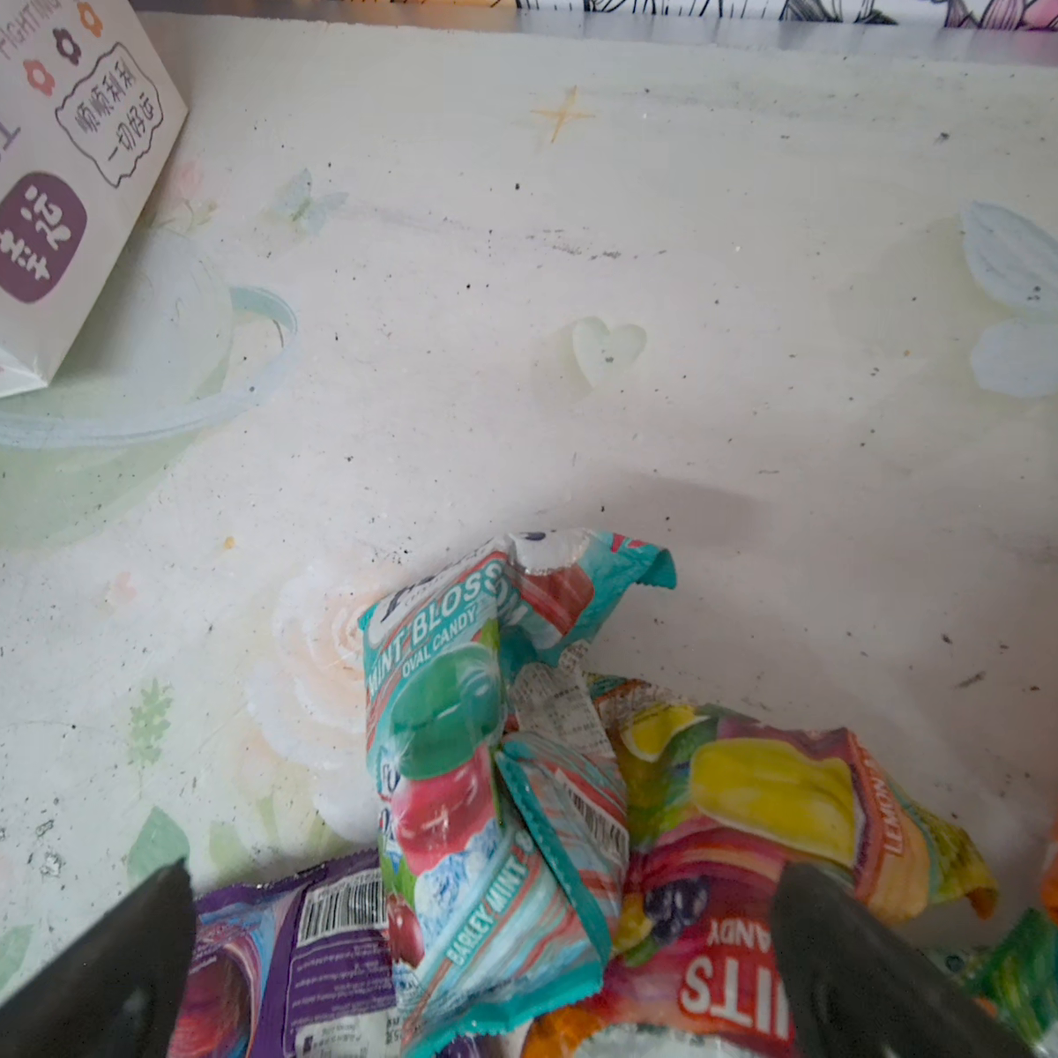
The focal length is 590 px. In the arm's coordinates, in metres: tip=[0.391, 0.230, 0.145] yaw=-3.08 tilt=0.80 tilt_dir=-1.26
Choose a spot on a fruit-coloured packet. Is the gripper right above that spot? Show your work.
Fruit-coloured packet: at (491, 758)
Spot straight below the gripper: (529, 853)
Offset right in the picture: about -0.009 m
Offset up in the picture: about 0.021 m
Picture right, in the arm's axes = (cos(yaw), sin(yaw)) = (cos(-3.08), sin(-3.08)) = (-0.998, -0.062)
Picture up, in the arm's axes = (-sin(yaw), cos(yaw)) = (0.062, -0.998)
Move = offset right * picture right + offset up * picture up = -0.009 * (-0.998, -0.062) + 0.021 * (0.062, -0.998) = (0.010, -0.020) m
Target = tip + move = (0.391, 0.230) + (0.010, -0.020) = (0.401, 0.210) m
Distance to move = sqrt(0.010^2 + (-0.020)^2) = 0.022 m
Lined up (within 0.02 m)? 0.022 >= 0.02, so no
